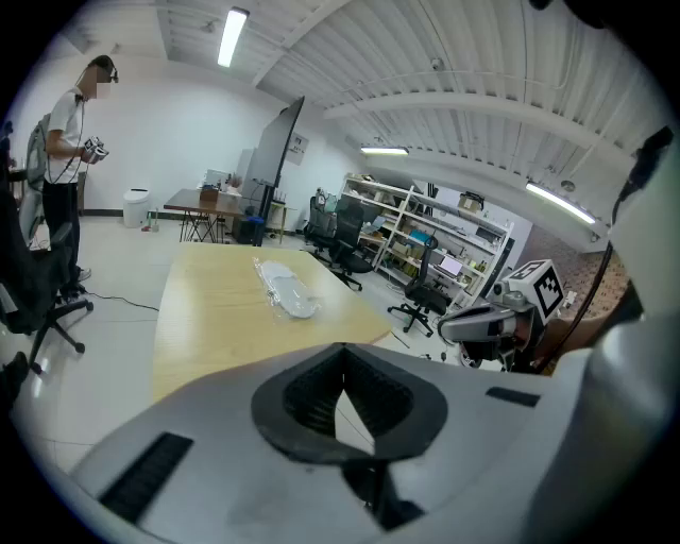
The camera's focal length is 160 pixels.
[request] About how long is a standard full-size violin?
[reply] About 60 cm
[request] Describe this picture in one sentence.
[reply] A wide-angle view from a robot gripper shows a bright room with a light wooden table, a clear plastic package on it, office chairs, shelves and a person standing on the left.
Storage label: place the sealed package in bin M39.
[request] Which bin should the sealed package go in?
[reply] Bin M39
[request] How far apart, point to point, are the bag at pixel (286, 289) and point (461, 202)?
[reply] 3.25 m.
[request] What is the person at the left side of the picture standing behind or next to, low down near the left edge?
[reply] A black office chair
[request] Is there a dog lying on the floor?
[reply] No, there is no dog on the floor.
